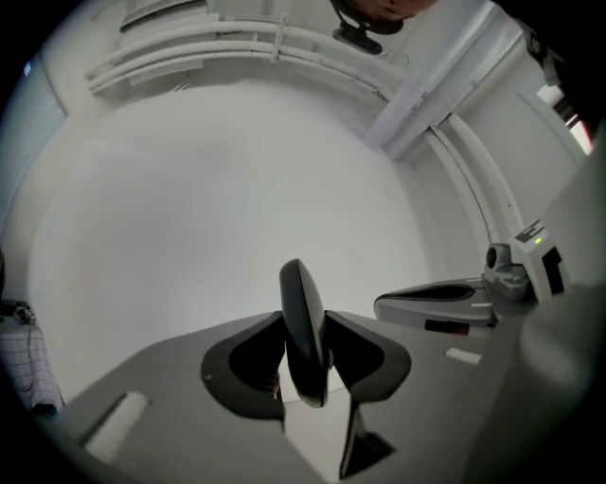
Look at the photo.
nearer item, the spot at column 276, row 238 vs the mouse at column 301, row 312: mouse at column 301, row 312
line length the mouse at column 301, row 312 to the spot at column 363, row 158 (millimeters): 969
range to the spot at column 363, row 115 (millimeters): 1074
